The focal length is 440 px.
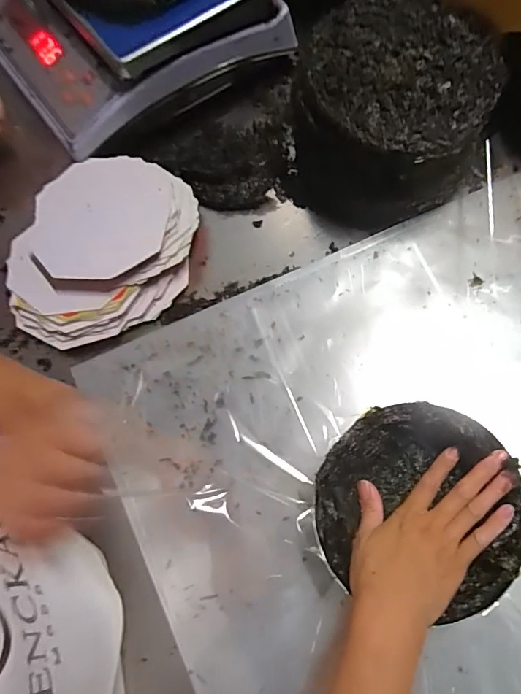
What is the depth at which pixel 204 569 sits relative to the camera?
41.2 cm

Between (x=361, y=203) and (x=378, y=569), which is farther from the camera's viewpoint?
(x=361, y=203)

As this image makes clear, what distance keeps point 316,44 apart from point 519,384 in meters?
0.409

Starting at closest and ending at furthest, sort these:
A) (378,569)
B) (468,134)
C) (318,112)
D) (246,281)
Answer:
(378,569) → (468,134) → (318,112) → (246,281)

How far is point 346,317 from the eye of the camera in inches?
19.34

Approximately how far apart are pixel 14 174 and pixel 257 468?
51.3cm

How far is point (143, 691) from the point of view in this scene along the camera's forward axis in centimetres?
38.5

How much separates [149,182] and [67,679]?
1.591ft

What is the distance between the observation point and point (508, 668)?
1.066 feet

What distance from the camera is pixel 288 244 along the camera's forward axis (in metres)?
0.546

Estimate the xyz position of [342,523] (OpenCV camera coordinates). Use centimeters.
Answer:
(6.9, 14.9, 34.8)

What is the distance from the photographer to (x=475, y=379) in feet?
1.437

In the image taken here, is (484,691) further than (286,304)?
No

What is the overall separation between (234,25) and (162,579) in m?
0.595

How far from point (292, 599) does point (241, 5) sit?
0.628 meters

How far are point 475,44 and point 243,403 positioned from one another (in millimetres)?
454

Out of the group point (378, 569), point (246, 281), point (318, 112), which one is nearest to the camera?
point (378, 569)

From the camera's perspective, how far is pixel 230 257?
1.818 feet

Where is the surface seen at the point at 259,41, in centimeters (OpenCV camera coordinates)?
(0.9, -35.8, 59.1)

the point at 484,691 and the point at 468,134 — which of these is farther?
the point at 468,134

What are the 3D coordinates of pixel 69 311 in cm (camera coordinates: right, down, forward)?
(-19.0, -3.1, 51.8)

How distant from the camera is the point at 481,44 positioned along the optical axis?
480 millimetres

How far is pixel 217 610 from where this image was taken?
395mm
